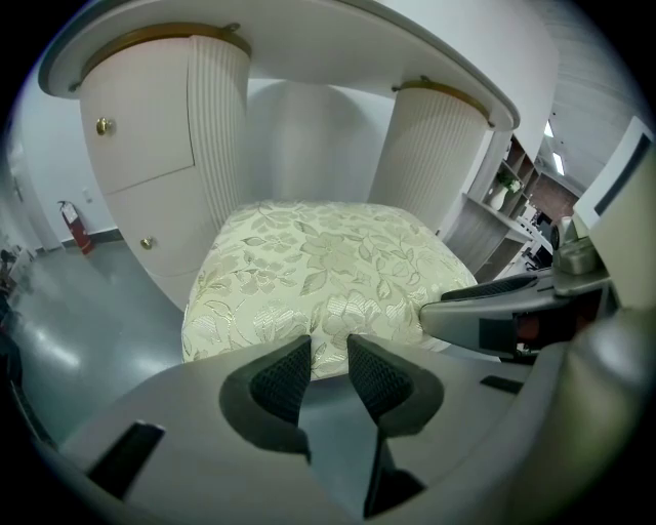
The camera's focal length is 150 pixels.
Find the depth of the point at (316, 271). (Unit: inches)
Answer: Roughly 4.9 inches.
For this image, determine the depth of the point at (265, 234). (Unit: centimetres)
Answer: Roughly 14.2 centimetres.
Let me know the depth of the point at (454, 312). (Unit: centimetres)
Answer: Roughly 9.0 centimetres.
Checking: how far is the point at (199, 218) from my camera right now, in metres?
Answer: Roughly 0.400 metres.
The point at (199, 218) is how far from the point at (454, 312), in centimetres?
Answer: Roughly 61.9 centimetres.
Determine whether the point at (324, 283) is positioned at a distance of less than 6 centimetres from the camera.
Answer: No.
